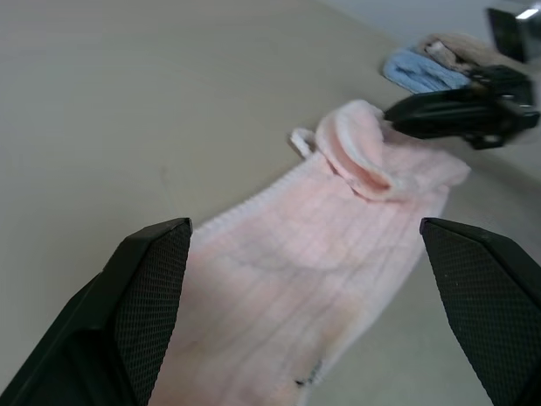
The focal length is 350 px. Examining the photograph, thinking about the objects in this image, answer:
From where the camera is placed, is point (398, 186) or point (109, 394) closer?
point (109, 394)

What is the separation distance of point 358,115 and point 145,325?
0.278 meters

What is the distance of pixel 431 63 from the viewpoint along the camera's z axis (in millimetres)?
476

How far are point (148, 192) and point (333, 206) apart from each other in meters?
0.125

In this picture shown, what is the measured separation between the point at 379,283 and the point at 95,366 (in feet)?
0.599

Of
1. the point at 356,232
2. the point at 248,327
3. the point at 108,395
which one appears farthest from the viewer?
the point at 356,232

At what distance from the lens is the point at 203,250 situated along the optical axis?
183 millimetres

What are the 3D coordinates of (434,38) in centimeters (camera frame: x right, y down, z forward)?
(24.4, -24.4, 50.7)

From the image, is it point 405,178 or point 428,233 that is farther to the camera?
point 405,178

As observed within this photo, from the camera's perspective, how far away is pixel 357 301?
196mm

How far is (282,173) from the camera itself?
25.4 cm

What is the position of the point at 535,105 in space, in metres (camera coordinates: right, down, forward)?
(0.204, -0.075, 0.262)

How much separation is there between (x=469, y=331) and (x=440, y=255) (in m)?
0.022

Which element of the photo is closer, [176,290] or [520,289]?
[520,289]

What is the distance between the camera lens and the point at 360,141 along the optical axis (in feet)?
0.950

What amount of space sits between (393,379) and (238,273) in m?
0.094

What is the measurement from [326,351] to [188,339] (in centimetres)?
6.7

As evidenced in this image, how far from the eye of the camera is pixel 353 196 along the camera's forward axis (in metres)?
0.261

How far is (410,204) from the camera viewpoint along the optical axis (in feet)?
0.918

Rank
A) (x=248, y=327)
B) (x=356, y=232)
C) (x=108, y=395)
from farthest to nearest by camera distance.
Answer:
1. (x=356, y=232)
2. (x=248, y=327)
3. (x=108, y=395)

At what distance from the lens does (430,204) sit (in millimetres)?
290

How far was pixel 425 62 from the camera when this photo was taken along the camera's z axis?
1.574ft

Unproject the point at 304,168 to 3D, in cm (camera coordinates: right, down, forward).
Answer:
(2.6, -2.6, 26.0)
